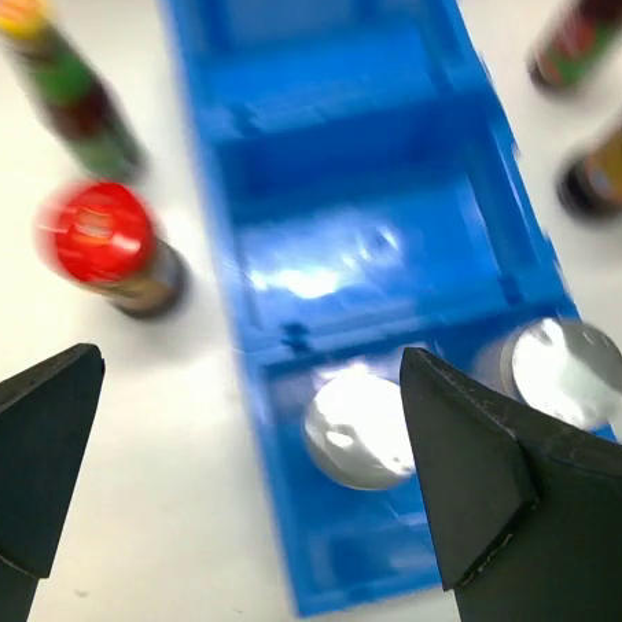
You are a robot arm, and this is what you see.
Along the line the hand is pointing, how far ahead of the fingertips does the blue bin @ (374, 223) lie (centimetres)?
about 25.5 cm
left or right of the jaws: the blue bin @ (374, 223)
right
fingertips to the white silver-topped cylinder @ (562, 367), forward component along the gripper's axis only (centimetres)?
about 6.6 cm
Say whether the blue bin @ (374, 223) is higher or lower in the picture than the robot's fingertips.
higher
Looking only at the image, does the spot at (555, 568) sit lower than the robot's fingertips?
yes
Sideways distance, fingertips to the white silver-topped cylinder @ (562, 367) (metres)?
right 0.156 m
